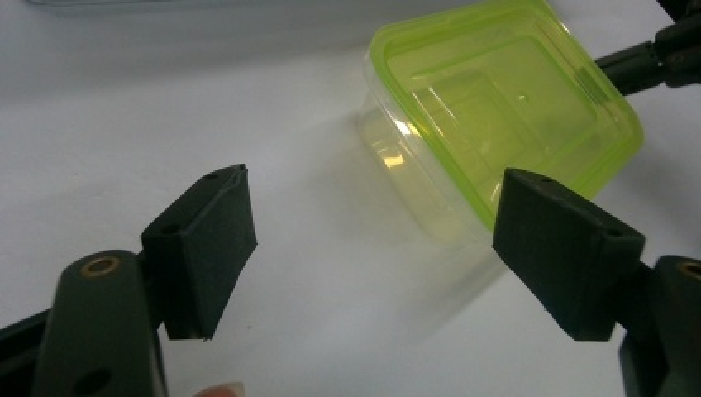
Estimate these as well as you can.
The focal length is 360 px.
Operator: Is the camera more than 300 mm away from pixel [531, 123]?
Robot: No.
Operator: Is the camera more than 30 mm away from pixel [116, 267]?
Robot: Yes.
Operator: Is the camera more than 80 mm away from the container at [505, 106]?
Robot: Yes.
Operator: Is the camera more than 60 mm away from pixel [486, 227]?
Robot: Yes.
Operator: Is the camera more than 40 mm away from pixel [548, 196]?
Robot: Yes.
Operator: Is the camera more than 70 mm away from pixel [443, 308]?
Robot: Yes.
